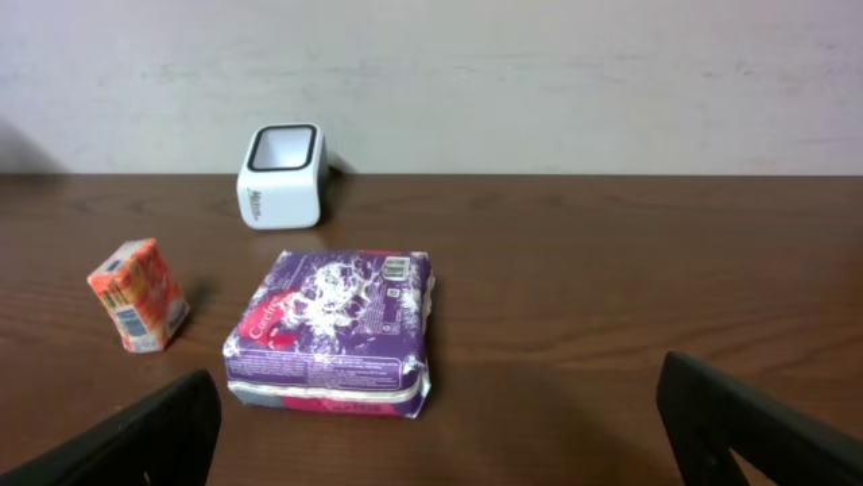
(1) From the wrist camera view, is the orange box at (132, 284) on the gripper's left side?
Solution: yep
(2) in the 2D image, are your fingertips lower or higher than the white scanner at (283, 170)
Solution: lower
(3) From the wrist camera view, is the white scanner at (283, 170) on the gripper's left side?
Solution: yep
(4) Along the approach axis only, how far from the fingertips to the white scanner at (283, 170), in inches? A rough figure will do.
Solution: approximately 15 in
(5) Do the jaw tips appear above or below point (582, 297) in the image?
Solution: below
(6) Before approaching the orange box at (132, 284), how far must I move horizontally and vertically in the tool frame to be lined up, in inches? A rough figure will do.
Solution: left 8 in / down 3 in
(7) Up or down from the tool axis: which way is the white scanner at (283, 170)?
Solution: down
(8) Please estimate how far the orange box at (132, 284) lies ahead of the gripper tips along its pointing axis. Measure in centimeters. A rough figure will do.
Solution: approximately 19 cm
